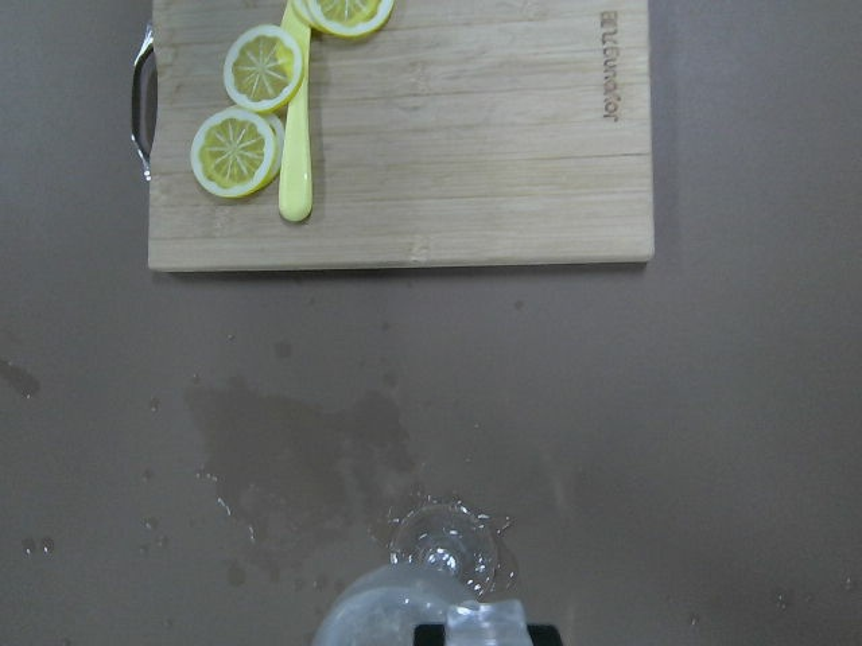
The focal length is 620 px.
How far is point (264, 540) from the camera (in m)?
0.417
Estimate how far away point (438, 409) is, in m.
0.405
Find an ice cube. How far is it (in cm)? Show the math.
Location: (486, 625)
Opposite edges: (446, 623), (525, 623)
Size in the image = 525 - 446 = 79 px
True size ~ 2.0 cm
Depth = focal length * true size / size in the image = 620 * 2.0 / 79 = 15.7 cm
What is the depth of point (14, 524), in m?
0.443
